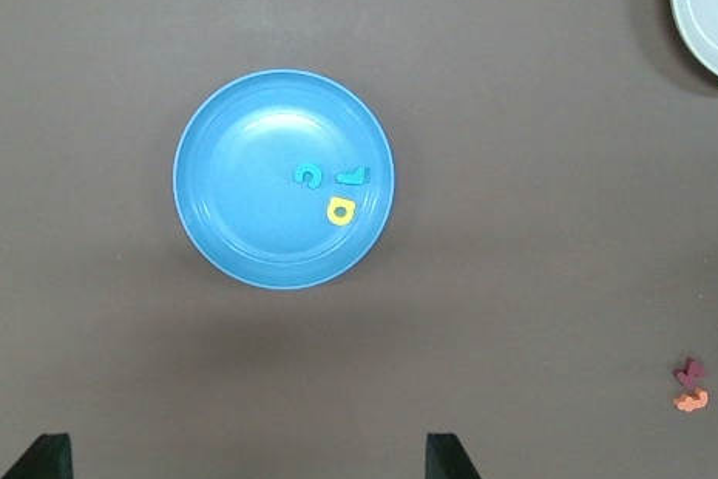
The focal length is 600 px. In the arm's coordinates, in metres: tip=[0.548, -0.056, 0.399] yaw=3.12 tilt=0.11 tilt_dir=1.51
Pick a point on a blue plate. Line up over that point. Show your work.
Blue plate: pixel (281, 159)
Where the gripper would land: (279, 202)
Error right in the image ≈ 0.003 m
Error up in the image ≈ 0.039 m
Image right, in the arm's axes = (cos(yaw), sin(yaw)) = (cos(3.12), sin(3.12)) = (-1.000, 0.022)
Image up, in the arm's axes = (-sin(yaw), cos(yaw)) = (-0.022, -1.000)
Move = error right × image right + error up × image up = 0.003 × (-1.000, 0.022) + 0.039 × (-0.022, -1.000) = (-0.004, -0.039) m
New position = tip + move = (0.548, -0.056) + (-0.004, -0.039) = (0.544, -0.095) m
Distance to move = √((-0.004)² + (-0.039)²) = 0.039 m
Lined up already (within 0.02 m)? 0.039 ≥ 0.02, so no
